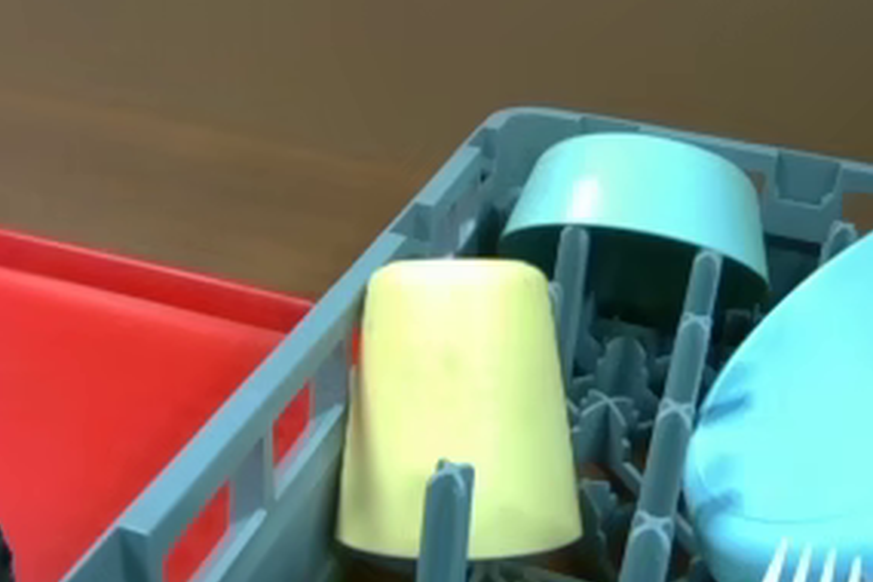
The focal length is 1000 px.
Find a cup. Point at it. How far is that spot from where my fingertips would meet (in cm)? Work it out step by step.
Where the fingertips would meet: pixel (488, 566), depth: about 9.5 cm
Cup: pixel (461, 393), depth: about 28.7 cm
Forward = object depth - fingertip depth = 28.7 - 9.5 = 19.2 cm
Right of the fingertips: about -0.8 cm
Down from the fingertips: about 2.1 cm
Distance = sqrt(forward^2 + right^2 + down^2) = sqrt(19.2^2 + (-0.8)^2 + 2.1^2) = 19.3 cm
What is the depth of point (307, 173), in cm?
65.2
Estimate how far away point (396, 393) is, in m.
0.293
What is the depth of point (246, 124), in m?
0.699
